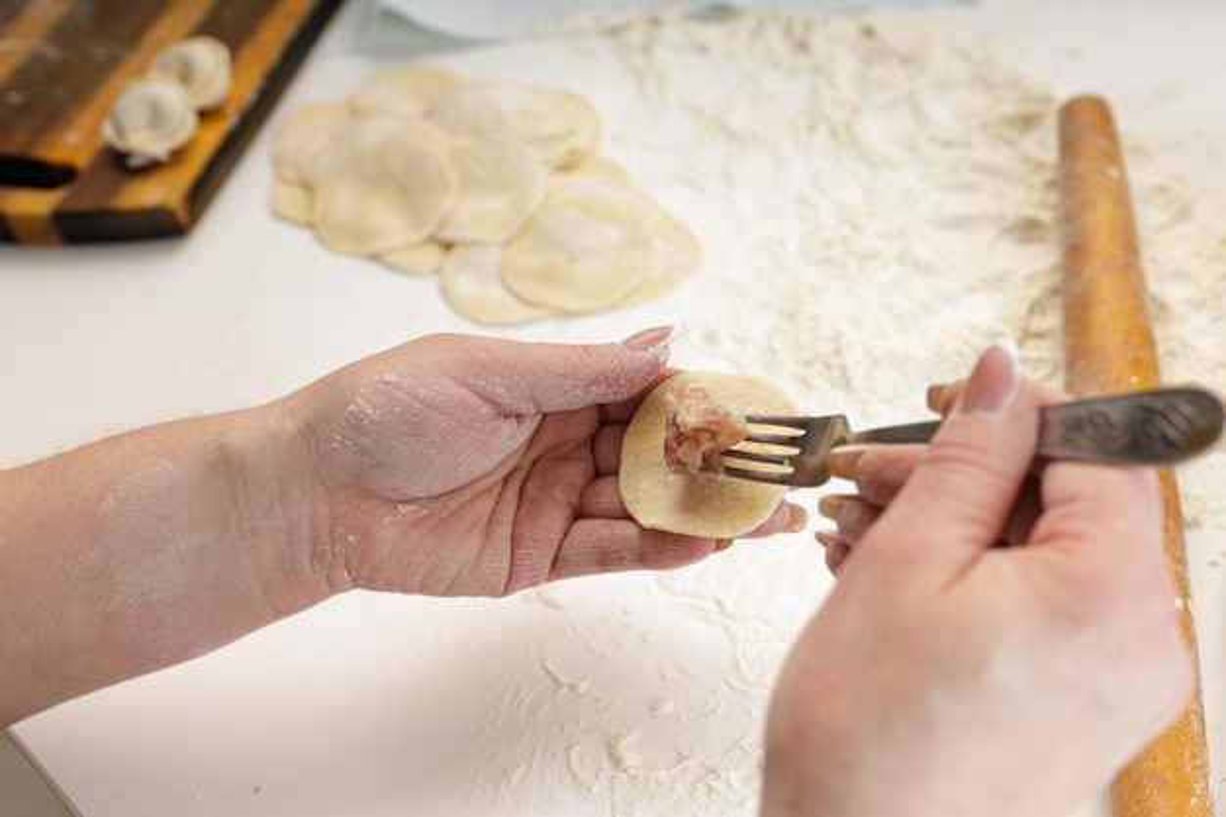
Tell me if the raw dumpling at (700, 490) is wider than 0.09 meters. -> Nope.
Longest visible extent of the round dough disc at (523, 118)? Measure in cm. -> 7.5 centimeters.
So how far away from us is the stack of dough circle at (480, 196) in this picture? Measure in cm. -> 77.9 centimeters.
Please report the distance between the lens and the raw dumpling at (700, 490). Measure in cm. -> 58.6 centimeters.
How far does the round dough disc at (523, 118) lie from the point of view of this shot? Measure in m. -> 0.823 meters.
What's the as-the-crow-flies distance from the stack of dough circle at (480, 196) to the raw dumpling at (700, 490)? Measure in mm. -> 242 millimeters.
